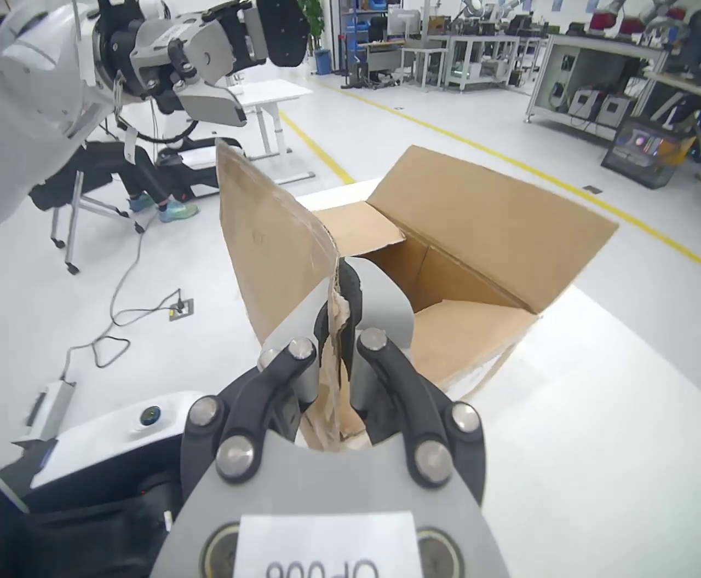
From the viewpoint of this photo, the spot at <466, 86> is 4.09 metres away.
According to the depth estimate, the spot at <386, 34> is 4.33 metres from the camera.
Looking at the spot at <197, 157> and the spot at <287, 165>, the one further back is the spot at <287, 165>.
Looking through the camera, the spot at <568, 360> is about 0.38 metres away.
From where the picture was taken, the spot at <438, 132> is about 2.84 metres away.
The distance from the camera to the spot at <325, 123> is 3.25 metres.
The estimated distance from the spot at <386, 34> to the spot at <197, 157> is 4.65 metres.
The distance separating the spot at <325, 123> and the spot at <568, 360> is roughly 3.60 metres.
